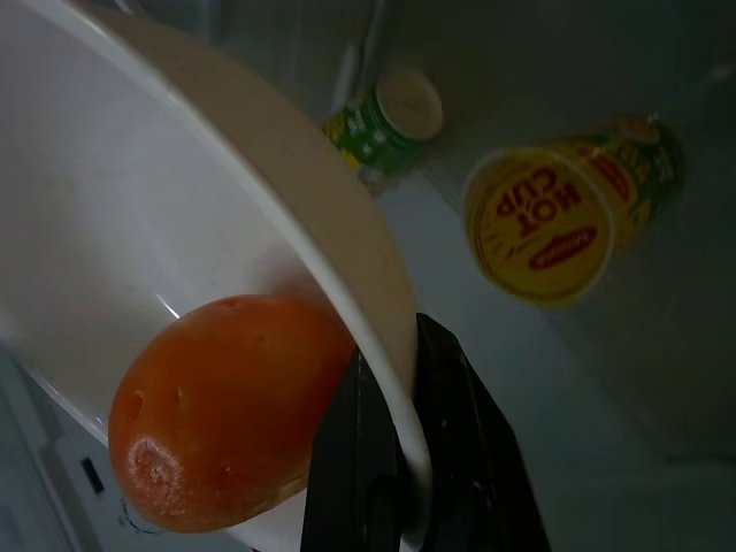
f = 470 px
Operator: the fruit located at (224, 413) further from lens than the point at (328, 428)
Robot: yes
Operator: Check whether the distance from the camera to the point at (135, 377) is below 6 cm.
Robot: no
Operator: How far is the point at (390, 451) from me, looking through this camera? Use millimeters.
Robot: It's roughly 64 mm from the lens.
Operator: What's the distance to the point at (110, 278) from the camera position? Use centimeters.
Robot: It's 17.2 cm away.
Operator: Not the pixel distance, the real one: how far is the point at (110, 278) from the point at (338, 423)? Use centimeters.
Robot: About 13.9 cm apart.
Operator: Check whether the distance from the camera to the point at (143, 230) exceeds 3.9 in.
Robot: yes
